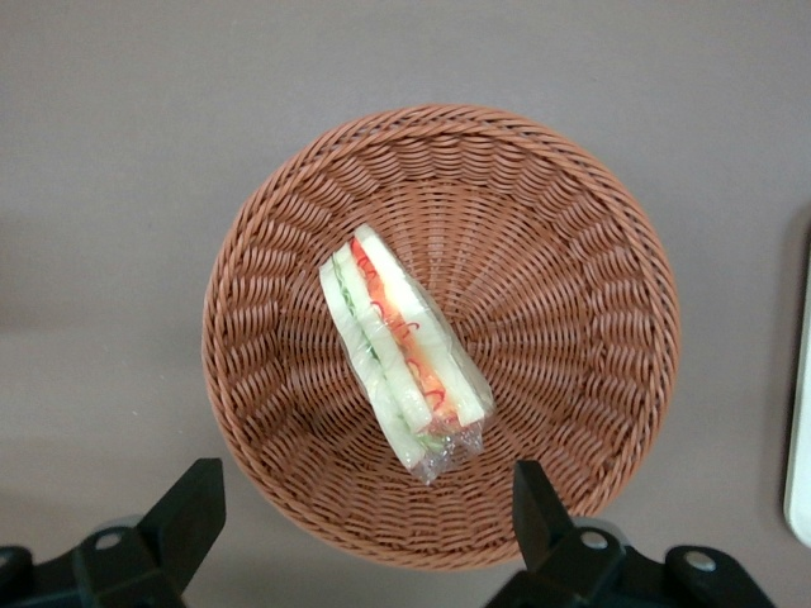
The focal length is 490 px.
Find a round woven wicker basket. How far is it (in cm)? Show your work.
Pixel: (558, 228)
Opposite edges: (232, 449), (647, 219)
Size in pixels = sqrt((647 - 232)^2 + (449 - 219)^2) = 474 px
Actual size ≈ 28.9 cm
Distance = focal length * actual size / size in pixels = 490 * 28.9 / 474 = 29.9 cm
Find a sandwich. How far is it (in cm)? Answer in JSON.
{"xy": [403, 357], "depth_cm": 25.1}
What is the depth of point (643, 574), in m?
0.099
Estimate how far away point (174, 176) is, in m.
0.340
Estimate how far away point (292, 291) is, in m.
0.339
